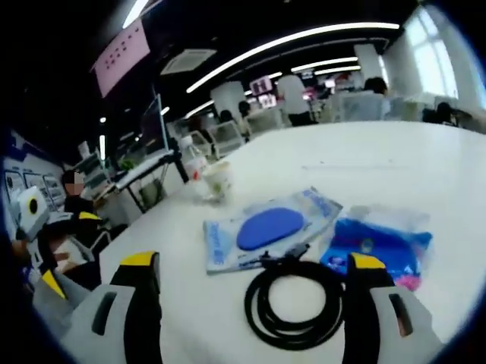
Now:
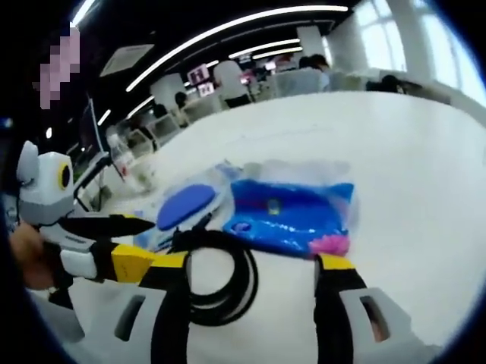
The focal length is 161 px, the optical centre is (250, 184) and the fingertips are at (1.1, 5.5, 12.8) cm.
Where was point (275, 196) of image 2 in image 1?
[370, 237]
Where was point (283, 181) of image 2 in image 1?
[379, 224]
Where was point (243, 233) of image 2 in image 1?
[340, 267]
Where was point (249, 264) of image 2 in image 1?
[339, 296]
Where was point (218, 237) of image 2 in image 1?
[311, 268]
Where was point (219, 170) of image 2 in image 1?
[308, 197]
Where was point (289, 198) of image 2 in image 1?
[381, 240]
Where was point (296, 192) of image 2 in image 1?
[388, 236]
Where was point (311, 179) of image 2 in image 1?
[400, 225]
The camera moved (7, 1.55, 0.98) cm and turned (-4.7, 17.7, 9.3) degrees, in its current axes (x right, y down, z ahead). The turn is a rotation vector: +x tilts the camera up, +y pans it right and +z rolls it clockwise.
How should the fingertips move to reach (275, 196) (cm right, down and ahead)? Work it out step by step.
Match in image 1: (370, 237)
Lens distortion: too large to triangulate
Depth ≈ 16.9 cm
Right of the camera = (x - centre x) * depth / focal length = (275 - 250) * 16.9 / 161 = 2.6 cm
Down from the camera = (y - centre y) * depth / focal length = (196 - 184) * 16.9 / 161 = 1.3 cm
From the fingertips = (right, down, depth) - fingertips = (2.6, 1.3, 16.9) - (1.1, 5.5, 12.8) = (1.5, -4.2, 4.1) cm
Between the fingers? no
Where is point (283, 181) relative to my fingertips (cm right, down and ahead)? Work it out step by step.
Match in image 1: (379, 224)
Lens distortion: too large to triangulate
Depth ≈ 16.5 cm
Right of the camera = (x - centre x) * depth / focal length = (283 - 250) * 16.5 / 161 = 3.4 cm
Down from the camera = (y - centre y) * depth / focal length = (181 - 184) * 16.5 / 161 = -0.3 cm
From the fingertips = (right, down, depth) - fingertips = (3.4, -0.3, 16.5) - (1.1, 5.5, 12.8) = (2.3, -5.8, 3.7) cm
Between the fingers? no
